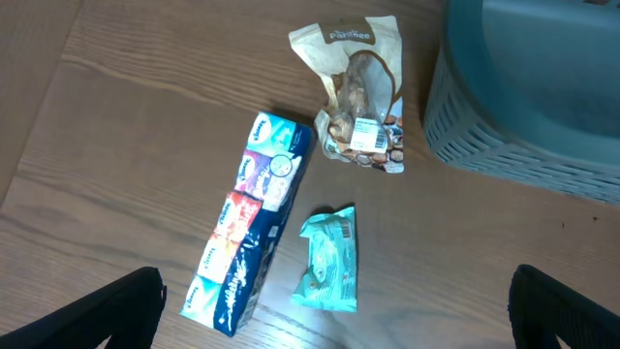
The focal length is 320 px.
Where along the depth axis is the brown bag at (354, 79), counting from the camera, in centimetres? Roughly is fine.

40 cm

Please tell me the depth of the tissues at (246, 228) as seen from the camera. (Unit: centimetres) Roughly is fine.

37 cm

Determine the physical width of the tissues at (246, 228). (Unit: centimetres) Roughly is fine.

8 cm

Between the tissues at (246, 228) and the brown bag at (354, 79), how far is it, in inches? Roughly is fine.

9 in

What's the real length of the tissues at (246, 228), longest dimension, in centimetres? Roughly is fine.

26 cm

